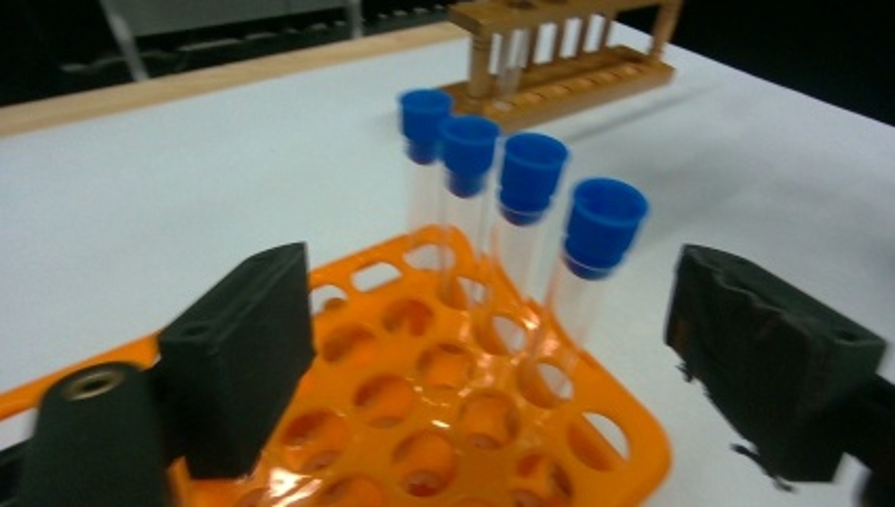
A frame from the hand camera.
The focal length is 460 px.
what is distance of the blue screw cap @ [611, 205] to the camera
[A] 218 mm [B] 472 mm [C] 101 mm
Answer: C
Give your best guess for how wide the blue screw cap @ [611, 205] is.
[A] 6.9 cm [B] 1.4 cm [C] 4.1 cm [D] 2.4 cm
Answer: B
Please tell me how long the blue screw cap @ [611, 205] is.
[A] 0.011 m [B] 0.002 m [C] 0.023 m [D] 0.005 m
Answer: C
